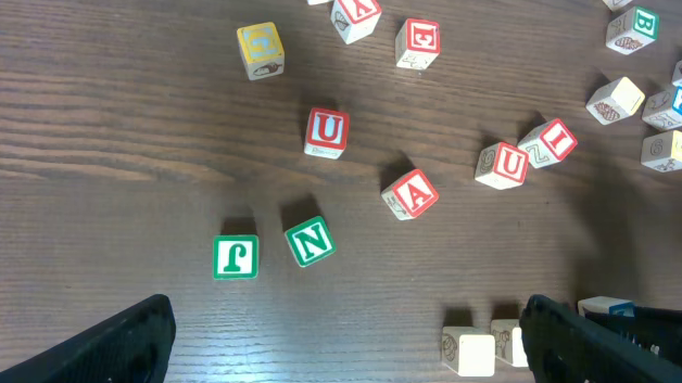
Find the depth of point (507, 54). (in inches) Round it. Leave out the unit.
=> 14
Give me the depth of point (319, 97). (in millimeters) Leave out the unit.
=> 310
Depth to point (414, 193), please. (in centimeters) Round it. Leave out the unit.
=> 28
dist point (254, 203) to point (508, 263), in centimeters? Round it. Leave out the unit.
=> 23
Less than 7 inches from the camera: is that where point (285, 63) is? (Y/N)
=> N.
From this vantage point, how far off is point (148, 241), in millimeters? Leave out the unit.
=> 269
